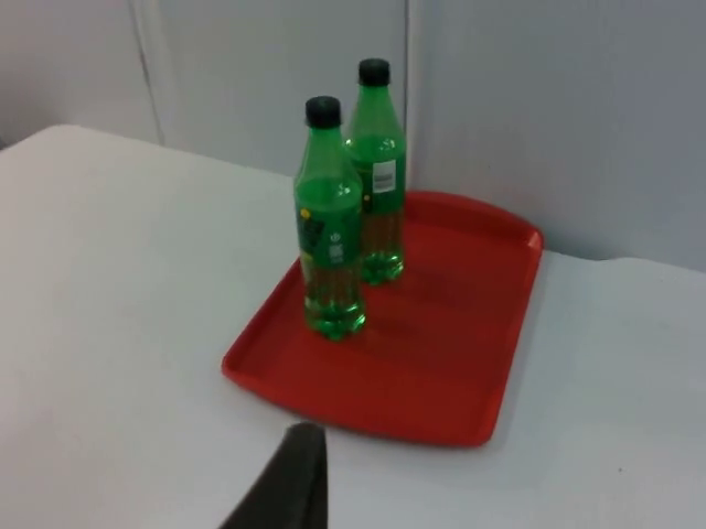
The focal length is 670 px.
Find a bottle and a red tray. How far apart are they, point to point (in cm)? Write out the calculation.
Bottle: at (327, 184), depth ≈ 57.1 cm
Red tray: at (420, 377), depth ≈ 62.7 cm
Offset across the image ≈ 19.2 cm
Depth offset = 62.7 - 57.1 = 5.6 cm
Straight-line distance = sqrt(offset across the image^2 + depth offset^2) = sqrt(19.2^2 + 5.6^2) = 20.0 cm
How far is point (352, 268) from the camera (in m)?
0.629
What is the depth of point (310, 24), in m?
0.795
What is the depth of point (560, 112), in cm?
71.8
